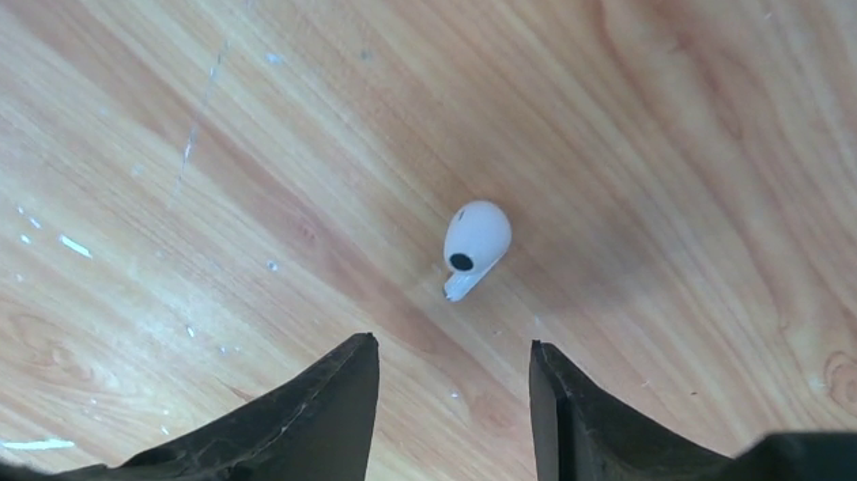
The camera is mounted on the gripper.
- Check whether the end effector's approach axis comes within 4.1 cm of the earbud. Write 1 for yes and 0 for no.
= 1
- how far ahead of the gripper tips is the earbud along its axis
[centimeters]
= 1.1
